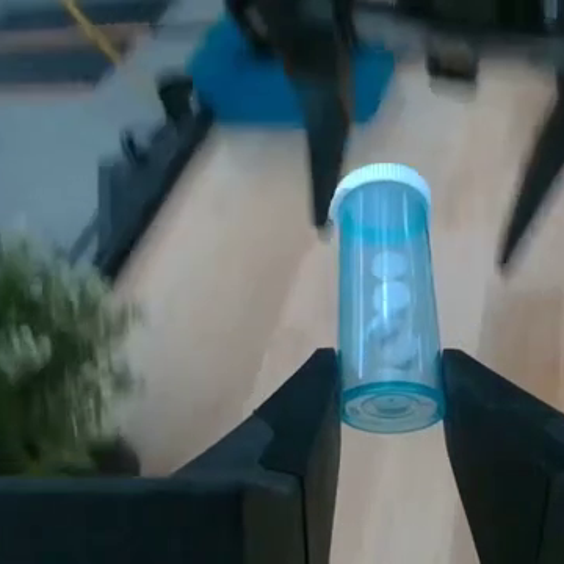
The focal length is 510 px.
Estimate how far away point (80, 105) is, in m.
2.359
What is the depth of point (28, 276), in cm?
22.2
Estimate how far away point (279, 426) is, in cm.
7.1
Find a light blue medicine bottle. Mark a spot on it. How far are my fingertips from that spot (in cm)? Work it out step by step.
Where the fingertips would meet: pixel (394, 375), depth ≈ 11.0 cm
Light blue medicine bottle: pixel (387, 298), depth ≈ 10.9 cm
Forward = object depth - fingertip depth = 10.9 - 11.0 = -0.1 cm
Right of the fingertips ≈ -0.1 cm
Down from the fingertips ≈ -1.7 cm
Straight-line distance = sqrt(forward^2 + right^2 + down^2) = sqrt((-0.1)^2 + (-0.1)^2 + (-1.7)^2) = 1.7 cm
